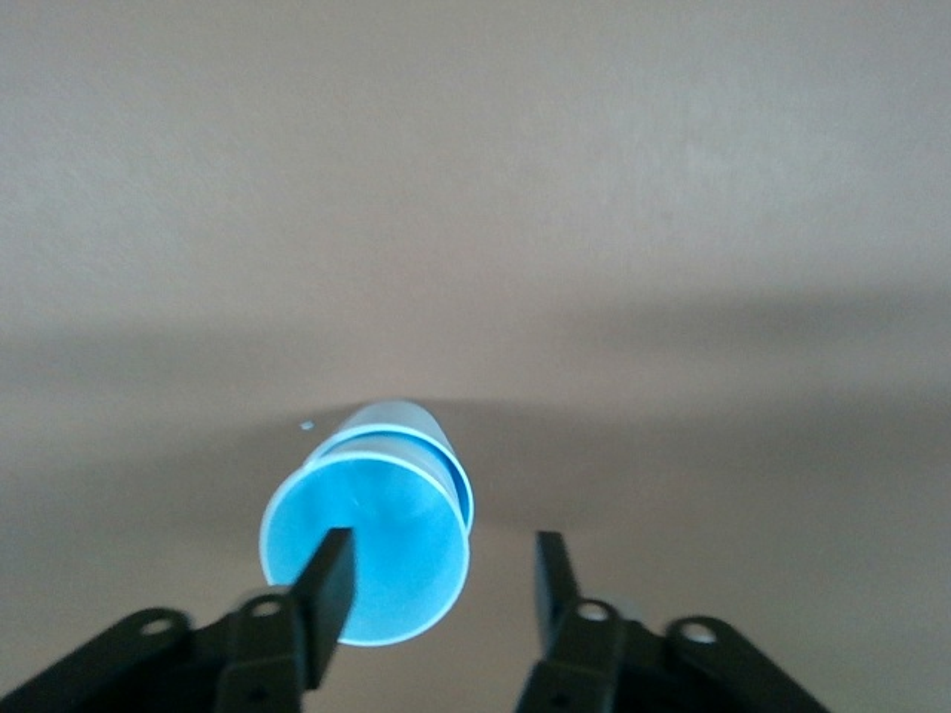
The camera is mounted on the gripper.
Query: Need the left-right offset of the cup located at (370, 548) wrt the fingertips. [m]
Result: Left 0.042 meters
Query: In gripper-forward terms, how far away is the cup located at (370, 548) from the tips in m?
Result: Approximately 0.104 meters
